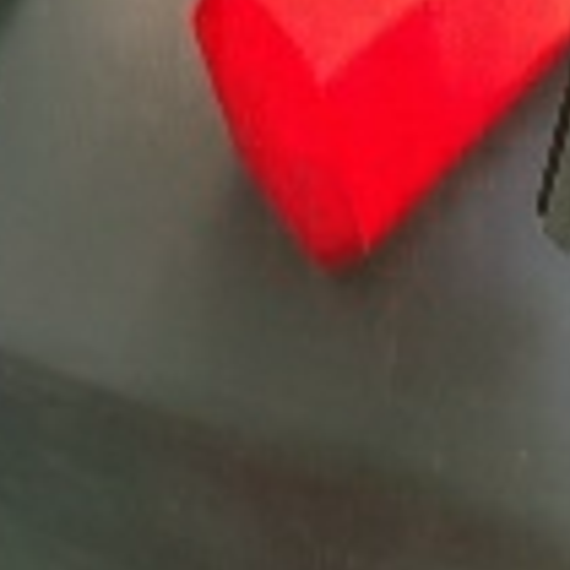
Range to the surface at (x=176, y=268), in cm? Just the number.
16.9

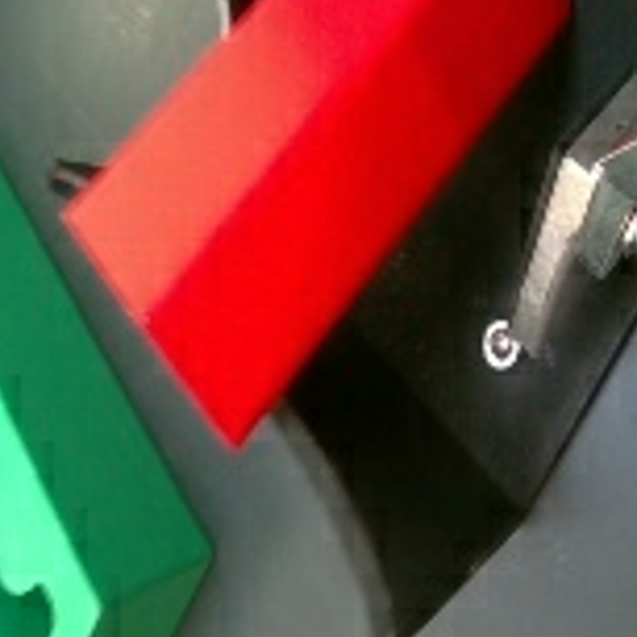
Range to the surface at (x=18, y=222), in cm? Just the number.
29.6

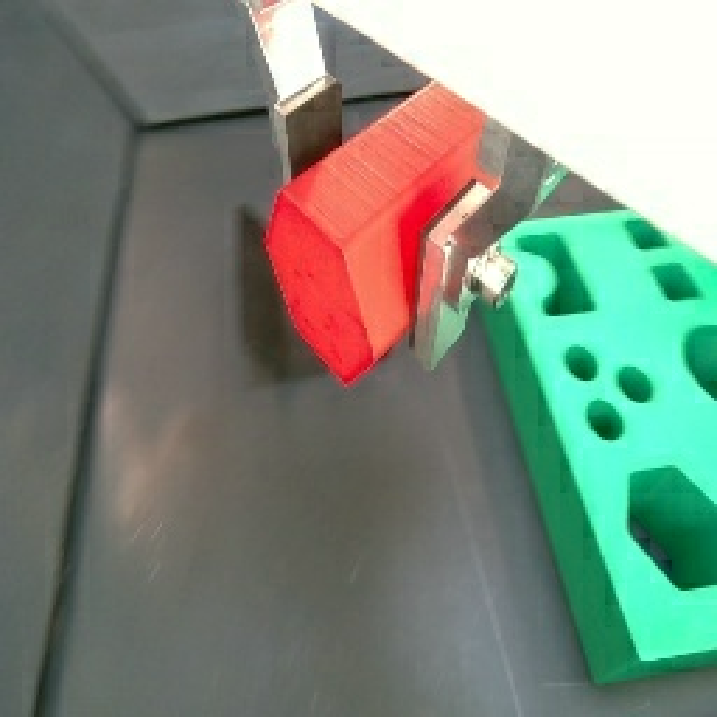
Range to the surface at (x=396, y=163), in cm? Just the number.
12.1

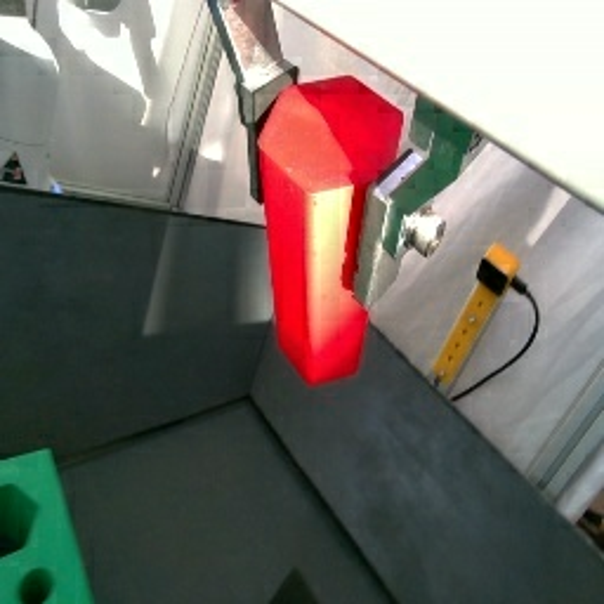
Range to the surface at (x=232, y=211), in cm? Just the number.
93.5

